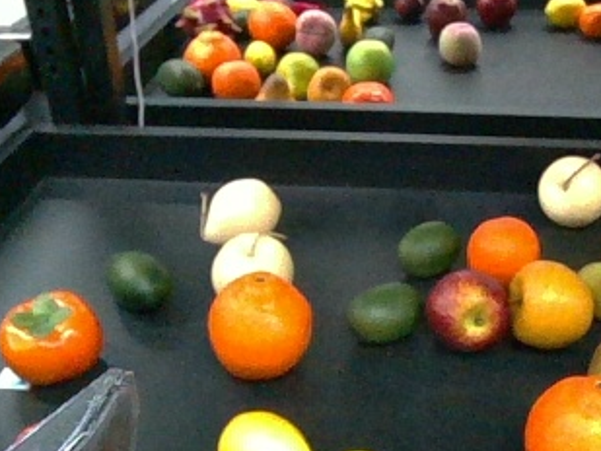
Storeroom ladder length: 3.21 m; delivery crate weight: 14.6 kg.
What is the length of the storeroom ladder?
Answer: The storeroom ladder is 3.21 m long.
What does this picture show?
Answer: Assorted fruit is spread out on a black tray, with more fruit on another dark surface behind it.
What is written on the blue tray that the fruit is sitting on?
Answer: The tray is black, not blue, and no writing is visible on it.
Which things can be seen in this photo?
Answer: Oranges, pears, avocados, a persimmon, apples, black trays
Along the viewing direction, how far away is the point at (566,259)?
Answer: 0.920 m
